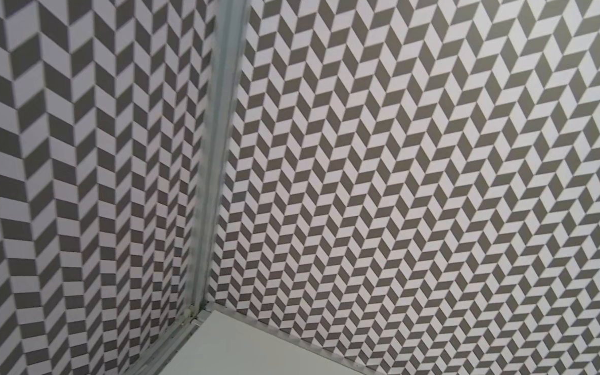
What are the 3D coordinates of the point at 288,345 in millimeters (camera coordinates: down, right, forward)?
(297, -20, 644)

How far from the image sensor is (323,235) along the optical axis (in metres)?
0.581

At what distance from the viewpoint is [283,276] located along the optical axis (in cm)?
62.9

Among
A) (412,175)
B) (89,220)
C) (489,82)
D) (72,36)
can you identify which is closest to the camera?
(72,36)

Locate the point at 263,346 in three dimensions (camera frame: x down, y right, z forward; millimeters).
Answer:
(289, -68, 631)

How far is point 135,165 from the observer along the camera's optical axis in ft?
1.445

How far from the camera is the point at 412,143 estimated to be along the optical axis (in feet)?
1.616

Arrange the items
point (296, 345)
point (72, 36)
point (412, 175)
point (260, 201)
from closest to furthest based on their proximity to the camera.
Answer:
point (72, 36) → point (412, 175) → point (260, 201) → point (296, 345)

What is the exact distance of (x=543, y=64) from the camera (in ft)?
1.371

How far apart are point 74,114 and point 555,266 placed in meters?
0.641

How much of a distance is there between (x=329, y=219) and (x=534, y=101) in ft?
1.091

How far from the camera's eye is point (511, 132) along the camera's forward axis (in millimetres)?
449

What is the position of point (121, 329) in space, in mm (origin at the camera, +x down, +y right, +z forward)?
(200, -259, 515)

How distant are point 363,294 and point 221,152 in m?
0.328

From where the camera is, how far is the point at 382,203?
53.2cm

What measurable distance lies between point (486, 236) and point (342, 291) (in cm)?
26.2

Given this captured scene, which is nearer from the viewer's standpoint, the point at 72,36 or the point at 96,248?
the point at 72,36

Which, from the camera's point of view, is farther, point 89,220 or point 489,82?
point 489,82

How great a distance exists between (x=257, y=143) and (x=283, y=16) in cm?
16.9

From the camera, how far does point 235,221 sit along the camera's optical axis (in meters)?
0.622

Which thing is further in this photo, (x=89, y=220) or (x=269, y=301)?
(x=269, y=301)

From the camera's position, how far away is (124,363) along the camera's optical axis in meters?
0.550

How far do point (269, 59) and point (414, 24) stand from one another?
202 millimetres
